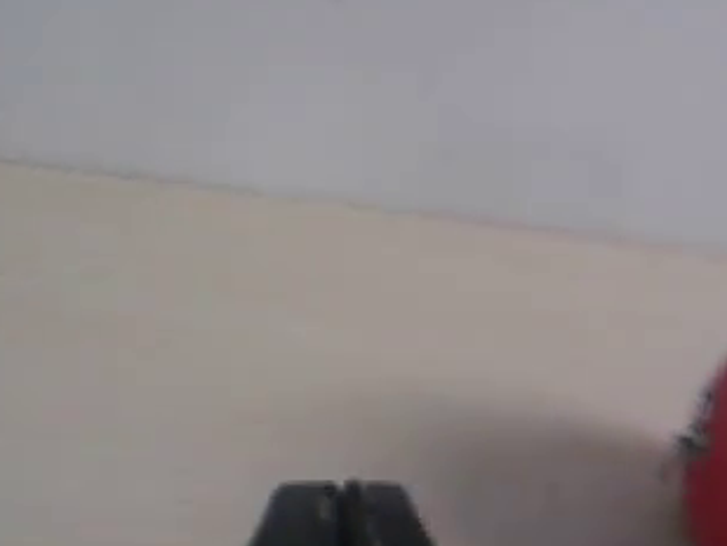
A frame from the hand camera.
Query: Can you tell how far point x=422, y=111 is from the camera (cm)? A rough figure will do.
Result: approx. 66 centimeters
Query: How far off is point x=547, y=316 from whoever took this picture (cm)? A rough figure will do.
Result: approx. 65 centimeters
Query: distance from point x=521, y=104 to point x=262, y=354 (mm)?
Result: approx. 224 millimeters
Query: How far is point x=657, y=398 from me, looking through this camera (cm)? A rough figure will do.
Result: approx. 61 centimeters
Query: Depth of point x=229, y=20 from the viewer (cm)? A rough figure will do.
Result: approx. 61 centimeters
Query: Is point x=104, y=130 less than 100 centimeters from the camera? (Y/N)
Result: Y
